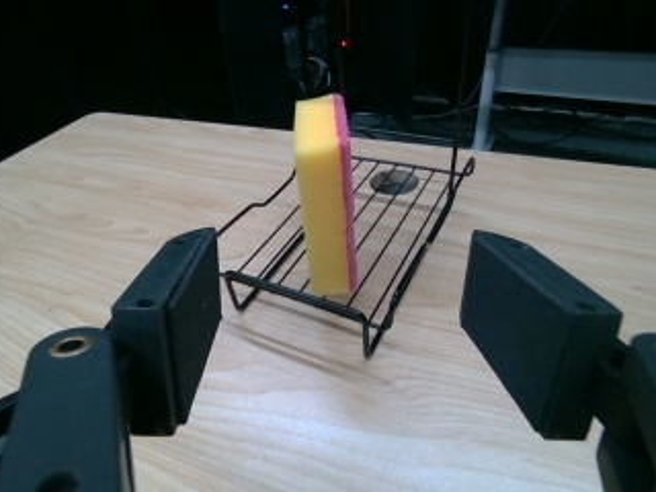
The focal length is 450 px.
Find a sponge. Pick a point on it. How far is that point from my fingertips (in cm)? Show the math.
Where the fingertips would meet: pixel (339, 280), depth ≈ 11.2 cm
Sponge: pixel (322, 142), depth ≈ 23.2 cm
Forward = object depth − fingertip depth = 23.2 − 11.2 = 12.0 cm
Right of the fingertips ≈ 0.1 cm
Down from the fingertips ≈ -6.3 cm
Total distance = √(forward² + right² + down²) = √(12.0² + 0.1² + (-6.3)²) = 13.6 cm
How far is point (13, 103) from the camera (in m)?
1.122
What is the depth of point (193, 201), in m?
0.482
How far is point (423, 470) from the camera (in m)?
0.236
